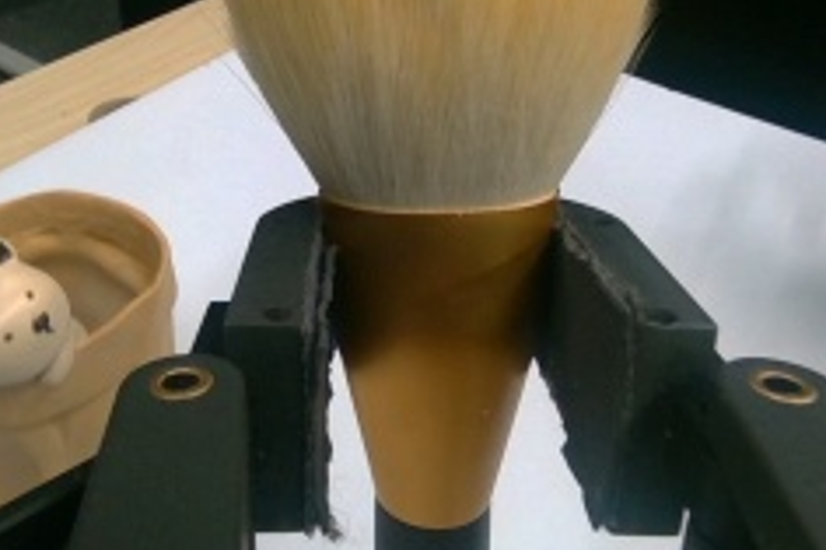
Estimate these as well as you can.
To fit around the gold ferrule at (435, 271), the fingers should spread 2.2 cm.
